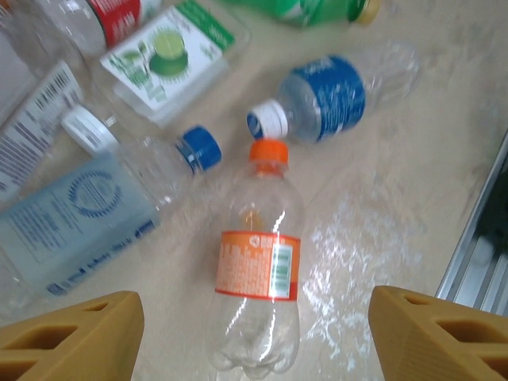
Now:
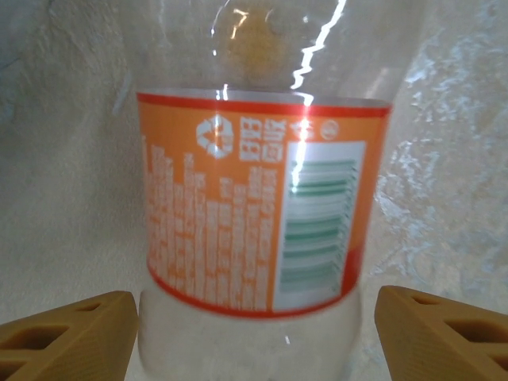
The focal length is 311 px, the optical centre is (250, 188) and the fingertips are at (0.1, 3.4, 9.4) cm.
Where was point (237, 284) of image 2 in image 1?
[257, 285]
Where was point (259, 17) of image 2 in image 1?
[255, 213]
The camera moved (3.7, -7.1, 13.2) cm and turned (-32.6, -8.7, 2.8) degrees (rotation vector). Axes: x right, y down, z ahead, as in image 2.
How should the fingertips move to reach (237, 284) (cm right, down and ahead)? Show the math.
Same point in image 1: (257, 285)
Lens distortion: small
With the camera's turn undone = (257, 285) rotated by (32.6, 8.7, -2.8) degrees = (306, 101)
Parallax in y = 101 − 284 = -183 px
Pixels from centre = 101 − 188 = -87 px
Depth = (focal length × move down − pixels from centre × move ahead) ÷ parallax = (311 × (-7.1) − (-87) × 13.2) ÷ (-183) = (-2208.1 − (-1148.4)) ÷ (-183) = -1059.7 ÷ (-183) = 5.8 cm
Right of the camera = (x − centre x) × depth ÷ focal length = (237 − 250) × 5.8 ÷ 311 = -0.2 cm
Down from the camera = (y − centre y) × depth ÷ focal length = (284 − 188) × 5.8 ÷ 311 = 1.8 cm
Offset = (right, down, depth) − fingertips = (-0.2, 1.8, 5.8) − (0.1, 3.4, 9.4) = (-0.3, -1.6, -3.6) cm
Would closing now pinch that exact spot? no
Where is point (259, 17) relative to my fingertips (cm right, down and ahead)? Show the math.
Same point in image 1: (255, 213)
Lens distortion: small
With the camera's turn undone = (255, 213) rotated by (32.6, 8.7, -2.8) degrees = (304, 19)
Parallax in x = 304 − 259 = 45 px
Pixels from centre = 304 − 250 = 54 px
Depth = (focal length × move right − pixels from centre × move ahead) ÷ parallax = (311 × 3.7 − 54 × 13.2) ÷ 45 = (1150.7 − 712.8) ÷ 45 = 437.9 ÷ 45 = 9.7 cm
Right of the camera = (x − centre x) × depth ÷ focal length = (259 − 250) × 9.7 ÷ 311 = 0.3 cm
Down from the camera = (y − centre y) × depth ÷ focal length = (17 − 188) × 9.7 ÷ 311 = -5.3 cm
Offset = (right, down, depth) − fingertips = (0.3, -5.3, 9.7) − (0.1, 3.4, 9.4) = (0.2, -8.7, 0.3) cm
Would closing now pinch that exact spot? no
